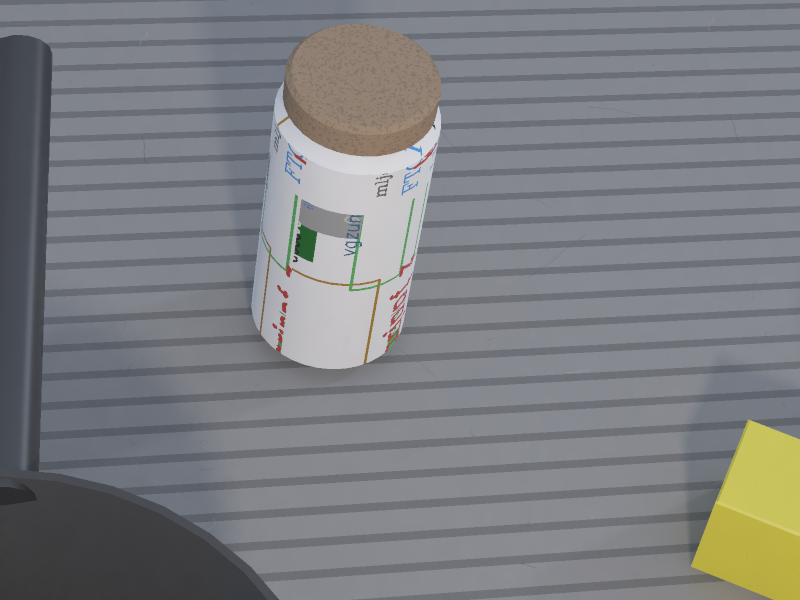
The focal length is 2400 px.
The distance between the lens and point 762,116 is 1.060 m.
The camera depth at the jar at 345,194 is 0.854 m.
The 3D distance between the jar at 345,194 and point 775,491 comes to 0.190 m.
